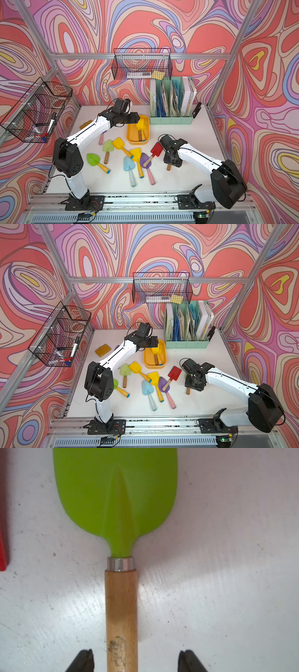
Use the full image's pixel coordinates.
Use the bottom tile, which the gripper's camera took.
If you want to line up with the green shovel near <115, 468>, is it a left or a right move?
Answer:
The answer is left.
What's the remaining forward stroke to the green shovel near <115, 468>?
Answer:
5.3 cm more.
